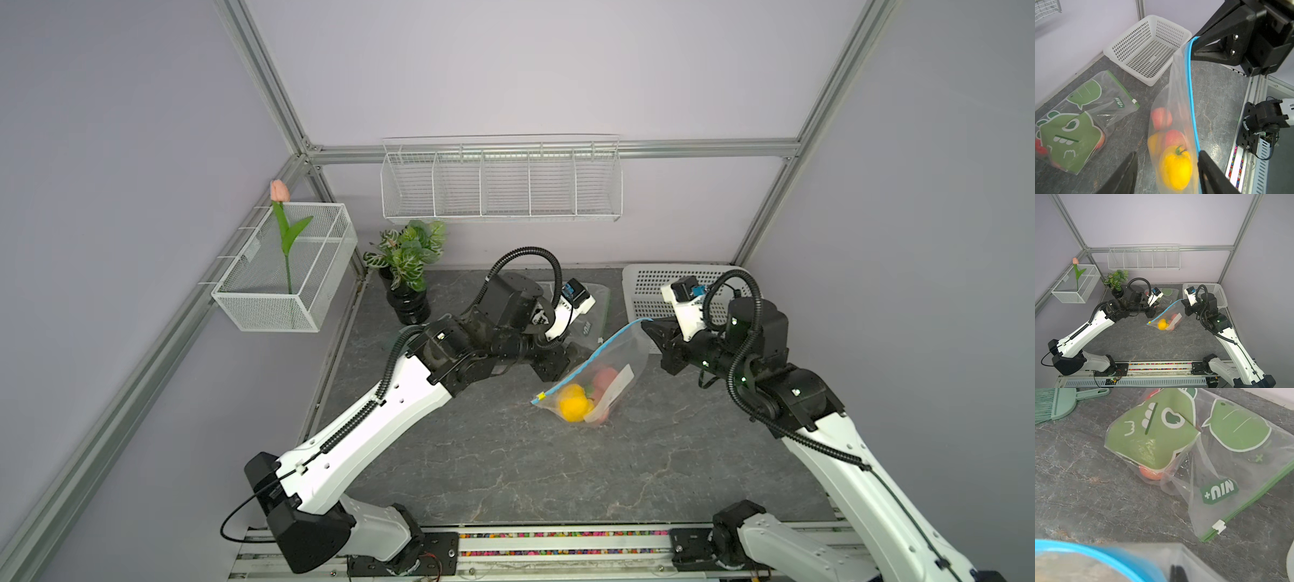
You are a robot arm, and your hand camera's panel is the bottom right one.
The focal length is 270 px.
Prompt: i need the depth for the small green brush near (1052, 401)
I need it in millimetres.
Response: 621 mm

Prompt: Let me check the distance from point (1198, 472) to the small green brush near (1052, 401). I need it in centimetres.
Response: 42.6 cm

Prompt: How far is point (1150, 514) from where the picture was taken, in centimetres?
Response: 46.8 cm

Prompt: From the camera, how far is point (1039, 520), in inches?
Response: 18.8 in

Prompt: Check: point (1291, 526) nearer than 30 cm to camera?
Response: no

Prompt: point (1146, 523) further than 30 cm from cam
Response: yes

